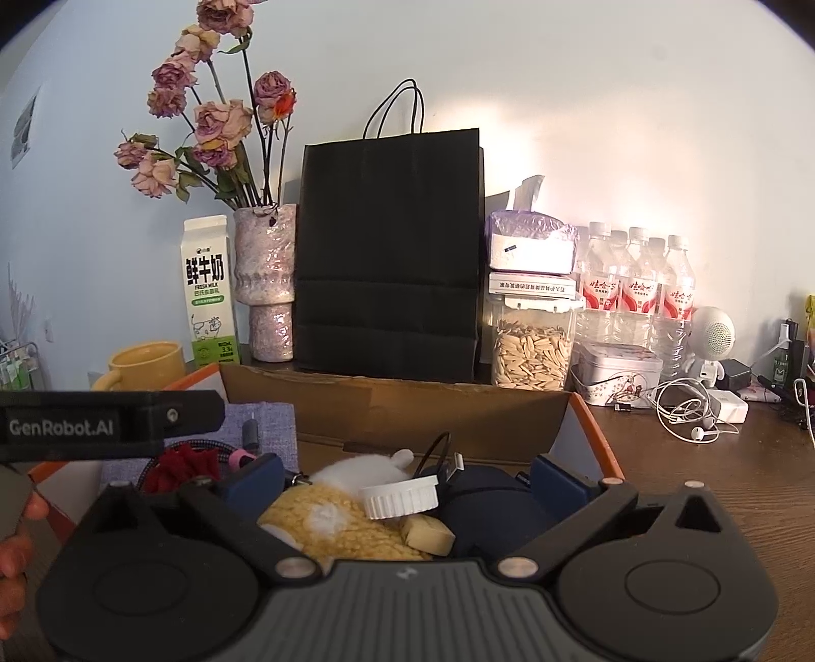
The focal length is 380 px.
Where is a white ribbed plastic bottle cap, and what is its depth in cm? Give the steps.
Pixel: (408, 497)
Endpoints: (362, 506), (436, 492)
Apparent size = √((436 − 362)² + (506 − 492)²) = 75 px
True size ≈ 3.7 cm
Depth = focal length × true size / apparent size = 380 × 3.7 / 75 = 18.7 cm
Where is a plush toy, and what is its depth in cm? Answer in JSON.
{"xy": [321, 518], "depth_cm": 16.5}
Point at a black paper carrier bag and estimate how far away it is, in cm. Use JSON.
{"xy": [388, 272], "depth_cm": 47.1}
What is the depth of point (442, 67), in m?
0.450
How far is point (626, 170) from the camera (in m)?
0.435
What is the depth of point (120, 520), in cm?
6.4
